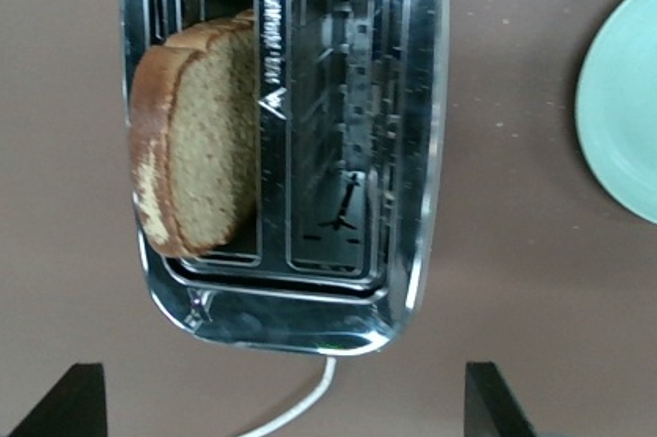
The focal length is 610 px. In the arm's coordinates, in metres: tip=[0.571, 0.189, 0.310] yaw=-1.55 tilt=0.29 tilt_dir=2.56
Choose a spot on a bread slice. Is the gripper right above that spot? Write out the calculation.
Bread slice: at (195, 140)
Where the gripper would land: (353, 178)
Offset right in the image ~ -0.066 m
Offset up in the image ~ 0.027 m
Image right, in the arm's axes = (cos(yaw), sin(yaw)) = (cos(-1.55), sin(-1.55)) = (0.021, -1.000)
Image up, in the arm's axes = (-sin(yaw), cos(yaw)) = (1.000, 0.021)
Move = offset right * image right + offset up * image up = -0.066 * (0.021, -1.000) + 0.027 * (1.000, 0.021) = (0.026, 0.067) m
Target = tip + move = (0.571, 0.189) + (0.026, 0.067) = (0.597, 0.256) m
Length of the move = sqrt(0.026**2 + 0.067**2) = 0.072 m
Lined up (within 0.02 m)? 0.072 >= 0.02, so no
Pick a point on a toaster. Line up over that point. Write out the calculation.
Toaster: at (283, 99)
Where the gripper would land: (353, 178)
Offset right in the image ~ -0.032 m
Offset up in the image ~ 0.040 m
Image right, in the arm's axes = (cos(yaw), sin(yaw)) = (cos(-1.55), sin(-1.55)) = (0.021, -1.000)
Image up, in the arm's axes = (-sin(yaw), cos(yaw)) = (1.000, 0.021)
Move = offset right * image right + offset up * image up = -0.032 * (0.021, -1.000) + 0.040 * (1.000, 0.021) = (0.039, 0.033) m
Target = tip + move = (0.571, 0.189) + (0.039, 0.033) = (0.610, 0.222) m
Length of the move = sqrt(0.039**2 + 0.033**2) = 0.051 m
Already lined up (within 0.02 m)? 0.051 >= 0.02, so no
